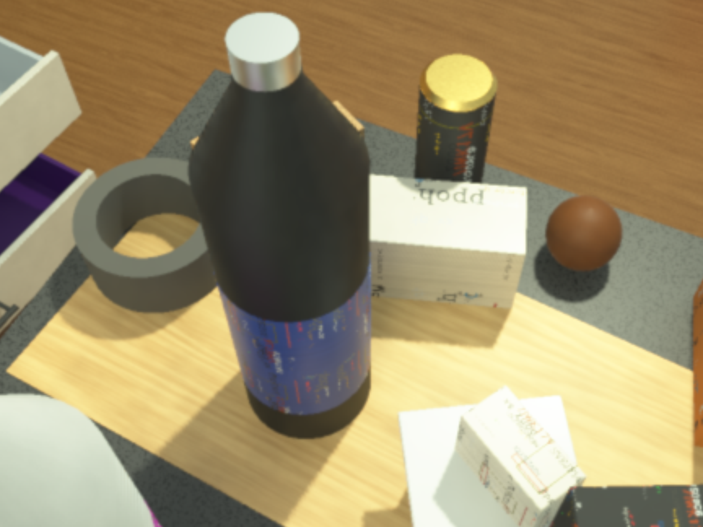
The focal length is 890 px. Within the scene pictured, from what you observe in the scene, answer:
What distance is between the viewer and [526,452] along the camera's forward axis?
47.2cm

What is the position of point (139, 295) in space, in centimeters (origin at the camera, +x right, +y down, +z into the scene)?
(-15.1, 2.3, 64.5)

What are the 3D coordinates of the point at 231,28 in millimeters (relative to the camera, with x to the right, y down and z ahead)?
(-49, -97, 378)

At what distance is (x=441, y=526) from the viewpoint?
0.498 metres

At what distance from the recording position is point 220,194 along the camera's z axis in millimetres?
414

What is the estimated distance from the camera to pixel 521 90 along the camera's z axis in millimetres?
1931

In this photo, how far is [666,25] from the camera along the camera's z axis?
2.041m

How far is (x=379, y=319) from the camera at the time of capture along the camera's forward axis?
0.658 m

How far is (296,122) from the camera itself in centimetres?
39.3

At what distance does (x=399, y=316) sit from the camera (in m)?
0.659

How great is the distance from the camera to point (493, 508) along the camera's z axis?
50.3 cm
